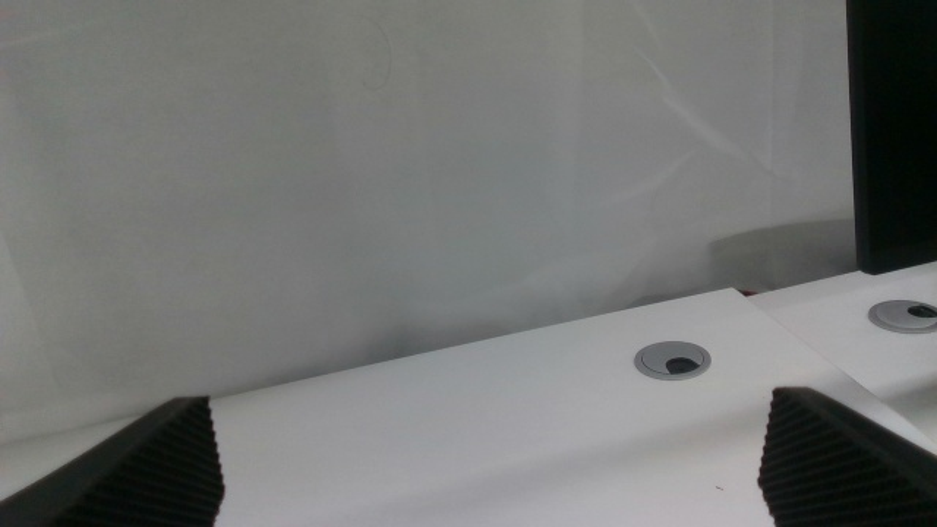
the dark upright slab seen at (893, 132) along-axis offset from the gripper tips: 11.9 in.
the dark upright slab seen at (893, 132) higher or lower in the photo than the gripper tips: Higher.
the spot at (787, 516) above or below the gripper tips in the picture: Below.
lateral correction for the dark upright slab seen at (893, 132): Right.
